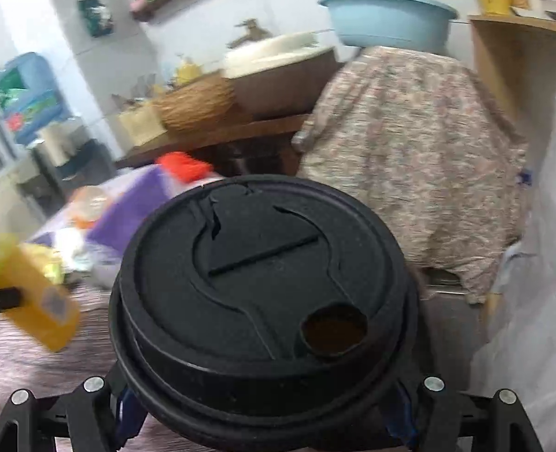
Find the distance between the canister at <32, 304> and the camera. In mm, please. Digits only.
163
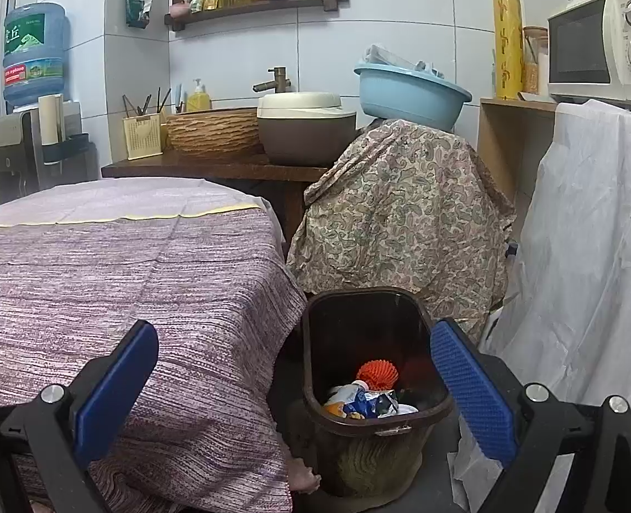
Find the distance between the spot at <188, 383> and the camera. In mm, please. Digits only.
239
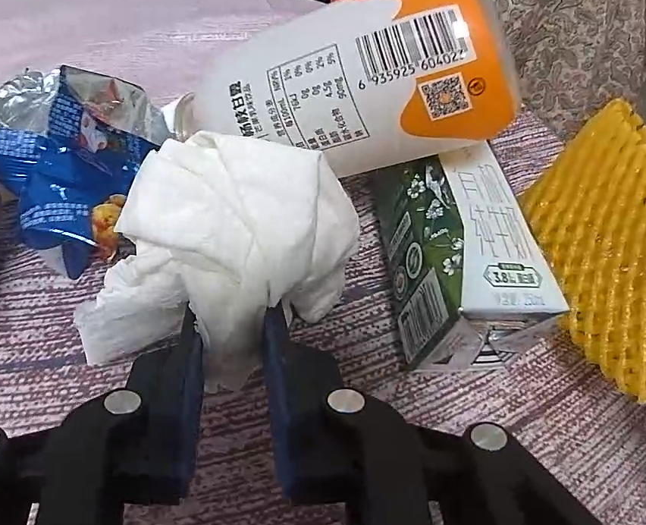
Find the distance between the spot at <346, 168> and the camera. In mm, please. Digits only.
151
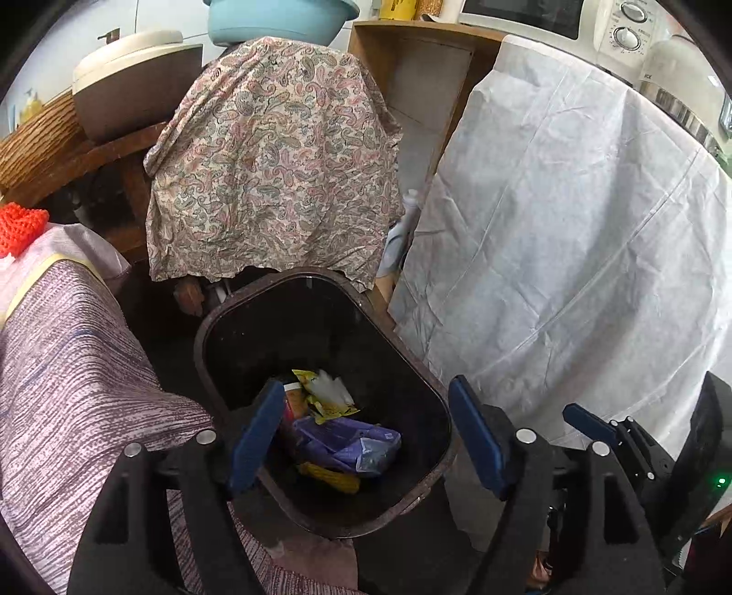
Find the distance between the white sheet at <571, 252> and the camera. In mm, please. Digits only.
280
